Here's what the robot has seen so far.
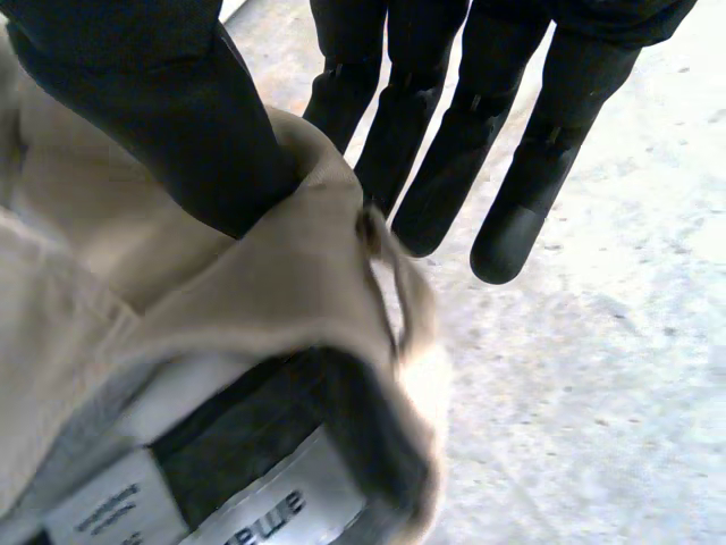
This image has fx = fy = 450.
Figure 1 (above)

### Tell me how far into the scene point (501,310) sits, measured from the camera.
around 661 mm

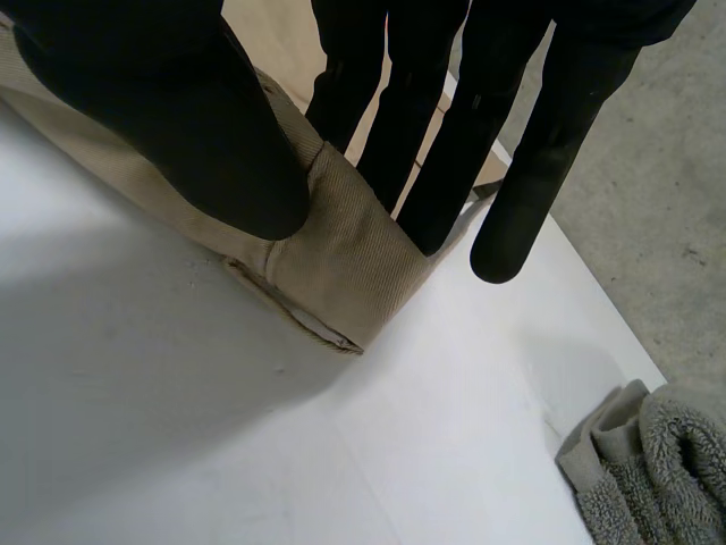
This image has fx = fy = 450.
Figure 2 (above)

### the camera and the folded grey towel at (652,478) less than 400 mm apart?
yes

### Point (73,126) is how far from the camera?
around 139 mm

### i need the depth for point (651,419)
around 245 mm

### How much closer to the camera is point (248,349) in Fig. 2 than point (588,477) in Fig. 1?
437 mm

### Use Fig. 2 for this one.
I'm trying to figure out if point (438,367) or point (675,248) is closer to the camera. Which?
point (438,367)

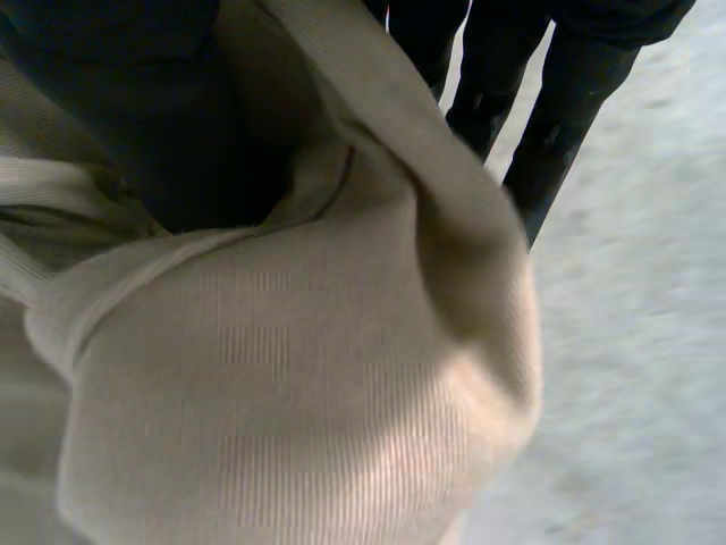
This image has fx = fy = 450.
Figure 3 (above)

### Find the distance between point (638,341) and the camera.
around 505 mm

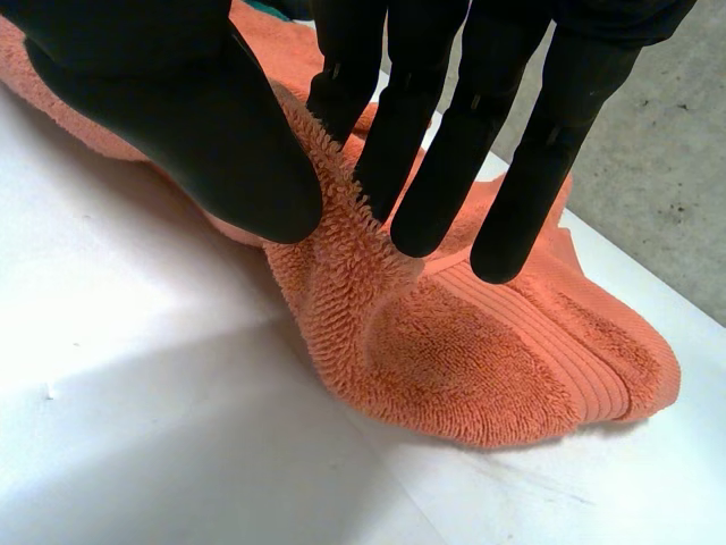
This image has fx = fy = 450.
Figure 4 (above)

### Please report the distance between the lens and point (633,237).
around 566 mm

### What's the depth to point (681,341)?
around 395 mm

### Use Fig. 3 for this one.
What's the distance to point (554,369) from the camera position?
around 520 mm

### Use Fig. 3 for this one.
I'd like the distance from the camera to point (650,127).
around 543 mm

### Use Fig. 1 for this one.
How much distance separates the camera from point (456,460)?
around 643 mm

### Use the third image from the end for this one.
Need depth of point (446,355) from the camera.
around 237 mm

